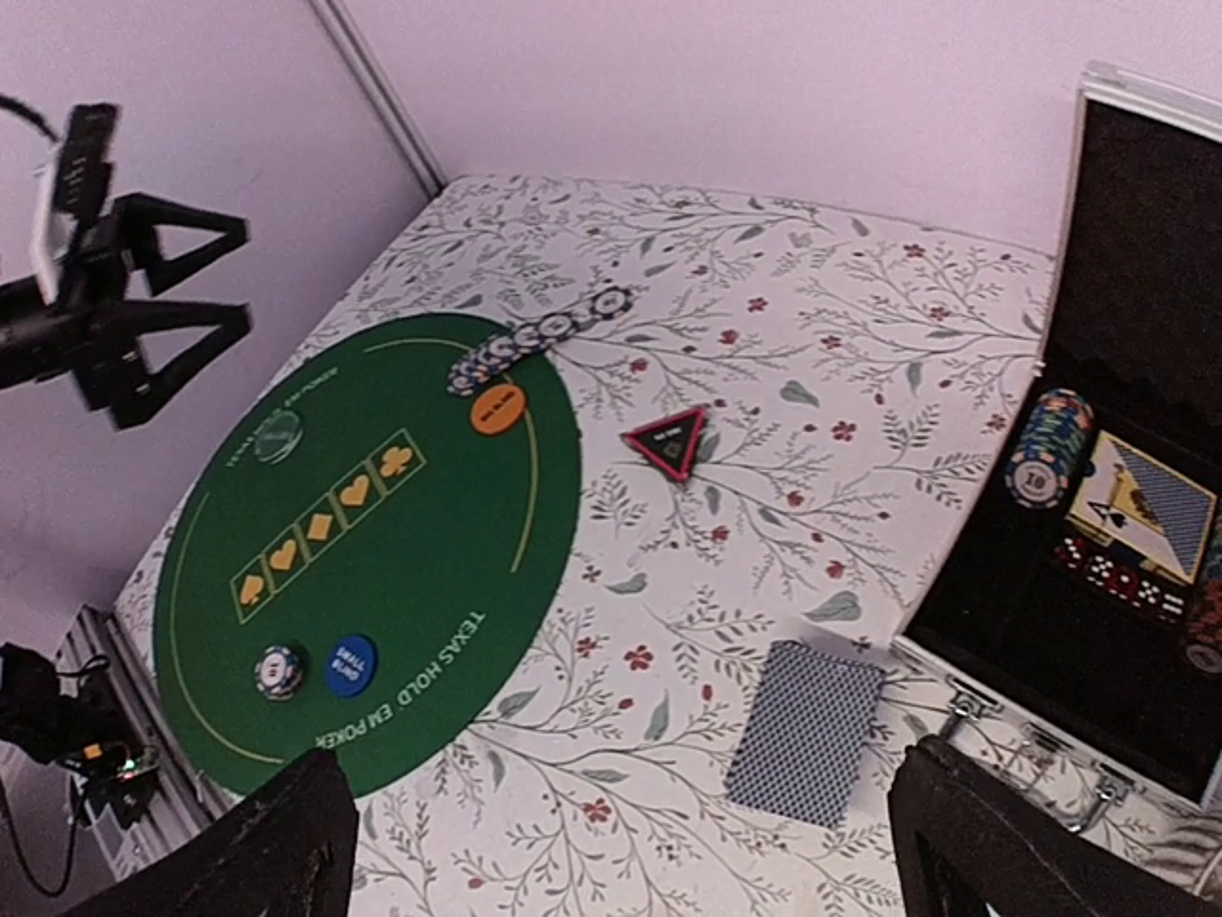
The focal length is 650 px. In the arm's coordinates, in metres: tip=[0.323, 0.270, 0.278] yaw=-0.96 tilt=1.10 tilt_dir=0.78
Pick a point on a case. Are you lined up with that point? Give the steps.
Case: pixel (1033, 644)
Where the gripper would land if lowered vertically: (779, 834)
Offset right in the image: about 0.153 m
Offset up in the image: about 0.074 m
Image right, in the arm's axes = (cos(yaw), sin(yaw)) = (cos(-0.96), sin(-0.96)) = (0.574, -0.819)
Image up, in the arm's axes = (-sin(yaw), cos(yaw)) = (0.819, 0.574)
Move = offset right * image right + offset up * image up = 0.153 * (0.574, -0.819) + 0.074 * (0.819, 0.574) = (0.148, -0.083) m
Target = tip + move = (0.323, 0.270) + (0.148, -0.083) = (0.471, 0.187) m
Distance to move = sqrt(0.148^2 + (-0.083)^2) = 0.170 m
Lined up (within 0.02 m)? 0.170 >= 0.02, so no
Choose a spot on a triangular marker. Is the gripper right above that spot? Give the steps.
Triangular marker: pixel (669, 440)
Where the gripper would land if lowered vertically: (779, 834)
Offset right in the image: about -0.043 m
Offset up in the image: about 0.261 m
Image right, in the arm's axes = (cos(yaw), sin(yaw)) = (cos(-0.96), sin(-0.96)) = (0.574, -0.819)
Image up, in the arm's axes = (-sin(yaw), cos(yaw)) = (0.819, 0.574)
Move = offset right * image right + offset up * image up = -0.043 * (0.574, -0.819) + 0.261 * (0.819, 0.574) = (0.189, 0.185) m
Target = tip + move = (0.323, 0.270) + (0.189, 0.185) = (0.512, 0.455) m
Distance to move = sqrt(0.189^2 + 0.185^2) = 0.264 m
Lined up (within 0.02 m)? 0.264 >= 0.02, so no
